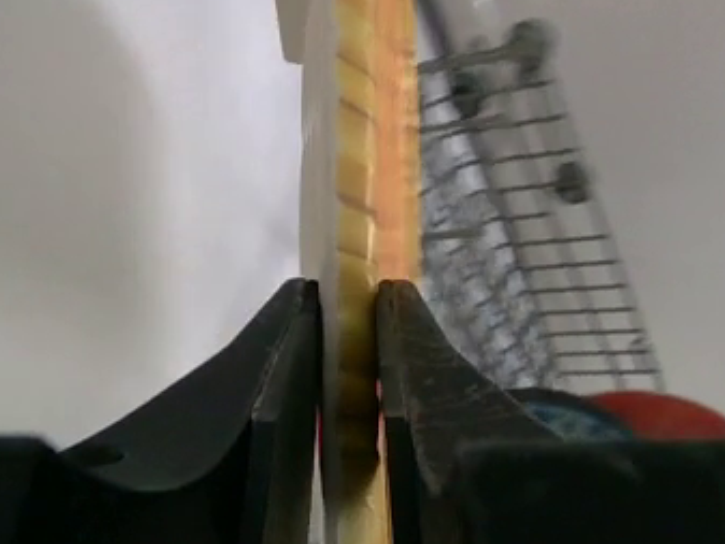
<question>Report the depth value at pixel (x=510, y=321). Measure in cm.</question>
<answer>Approx. 68.1 centimetres.</answer>
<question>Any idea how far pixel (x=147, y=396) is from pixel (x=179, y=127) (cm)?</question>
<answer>Approx. 11.2 centimetres.</answer>
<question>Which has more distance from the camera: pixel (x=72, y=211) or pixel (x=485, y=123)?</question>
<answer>Pixel (x=485, y=123).</answer>
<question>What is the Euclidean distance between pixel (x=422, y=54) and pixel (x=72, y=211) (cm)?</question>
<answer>Approx. 32.7 centimetres.</answer>
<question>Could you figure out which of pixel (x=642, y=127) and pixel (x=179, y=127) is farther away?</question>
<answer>Pixel (x=642, y=127).</answer>
